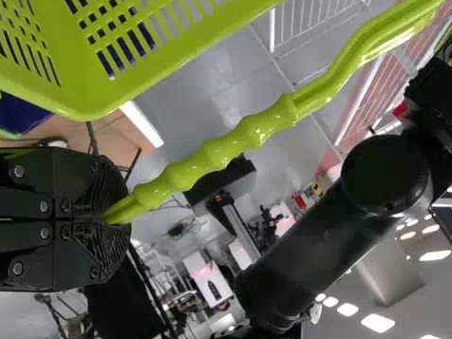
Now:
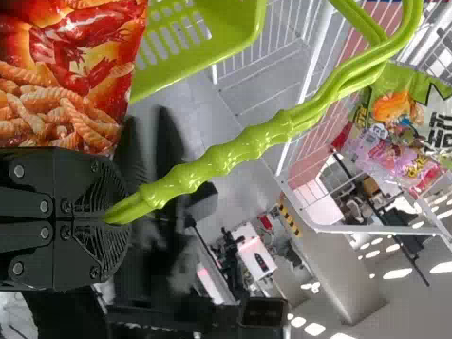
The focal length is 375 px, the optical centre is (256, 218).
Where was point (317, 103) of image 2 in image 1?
moved
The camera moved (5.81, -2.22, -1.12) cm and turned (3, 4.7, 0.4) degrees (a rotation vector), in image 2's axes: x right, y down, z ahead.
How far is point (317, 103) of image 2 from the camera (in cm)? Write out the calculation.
Same point in image 1: it moved, so can't triangulate
Depth by eye ≈ 16.0 cm
